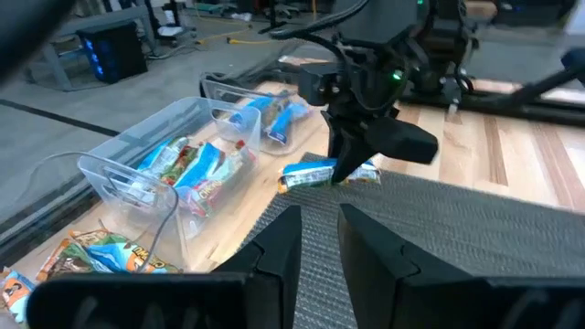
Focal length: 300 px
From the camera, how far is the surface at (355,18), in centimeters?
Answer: 24.1 centimeters
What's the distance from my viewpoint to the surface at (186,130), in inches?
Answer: 18.3 inches
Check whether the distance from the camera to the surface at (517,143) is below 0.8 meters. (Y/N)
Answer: Y
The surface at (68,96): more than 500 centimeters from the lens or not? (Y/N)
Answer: N
